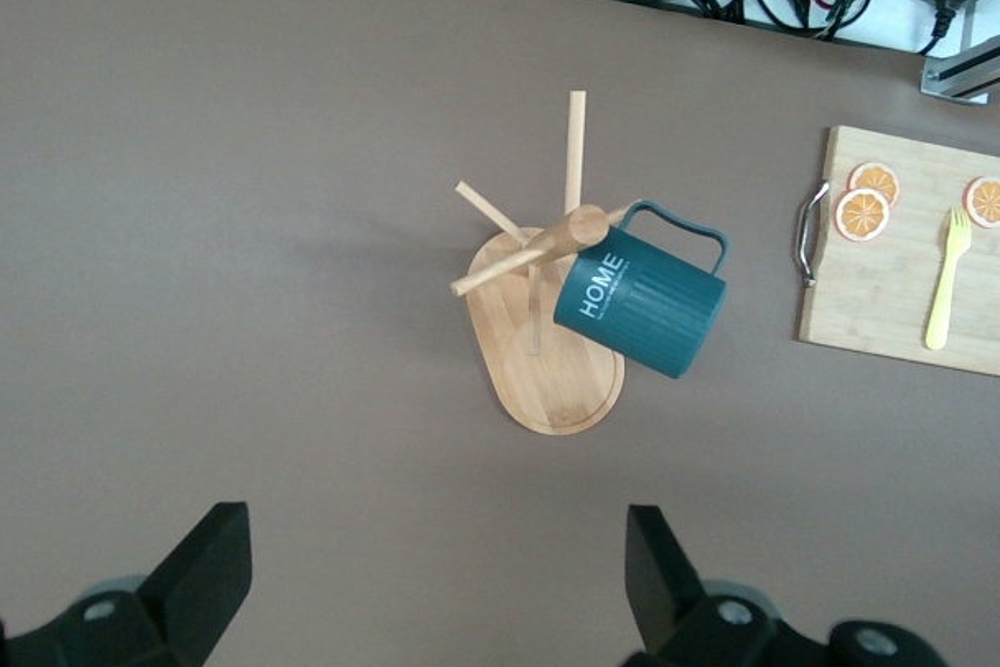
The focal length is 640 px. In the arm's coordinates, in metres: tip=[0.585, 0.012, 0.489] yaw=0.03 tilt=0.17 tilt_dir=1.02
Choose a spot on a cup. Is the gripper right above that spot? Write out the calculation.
Cup: pixel (635, 298)
Going straight down, the gripper lands at: (423, 391)
Error right in the image: about 0.137 m
Error up in the image: about 0.077 m
Image right, in the arm's axes = (cos(yaw), sin(yaw)) = (cos(0.03), sin(0.03)) = (1.000, 0.030)
Image up, in the arm's axes = (-sin(yaw), cos(yaw)) = (-0.030, 1.000)
Move = error right * image right + error up * image up = 0.137 * (1.000, 0.030) + 0.077 * (-0.030, 1.000) = (0.135, 0.081) m
Goal = tip + move = (0.585, 0.012) + (0.135, 0.081) = (0.720, 0.093) m
Distance to move = sqrt(0.135^2 + 0.081^2) = 0.157 m
Lined up (within 0.02 m)? 0.157 >= 0.02, so no
